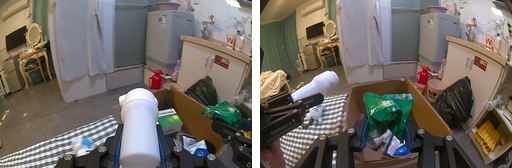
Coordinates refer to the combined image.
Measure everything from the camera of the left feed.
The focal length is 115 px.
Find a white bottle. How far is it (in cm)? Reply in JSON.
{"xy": [140, 129], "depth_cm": 9.2}
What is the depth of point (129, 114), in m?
0.11
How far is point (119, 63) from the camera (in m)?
1.49
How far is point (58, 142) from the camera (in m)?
0.23
